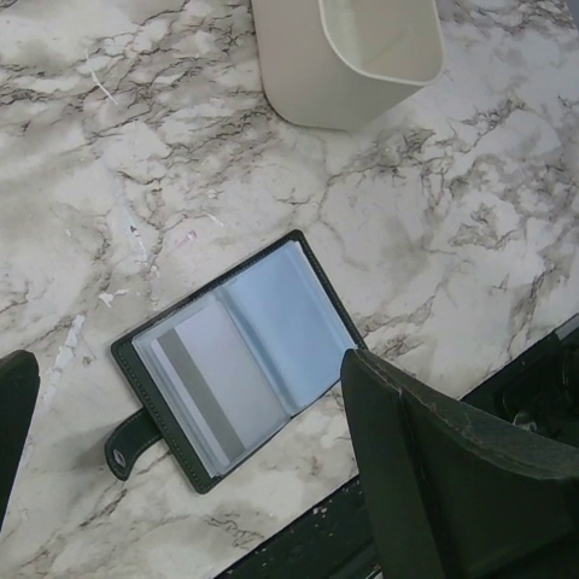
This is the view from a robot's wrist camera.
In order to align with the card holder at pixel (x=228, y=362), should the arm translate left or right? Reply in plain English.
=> The answer is right.
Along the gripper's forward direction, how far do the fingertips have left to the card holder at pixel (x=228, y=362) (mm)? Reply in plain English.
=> 93 mm from the fingertips.
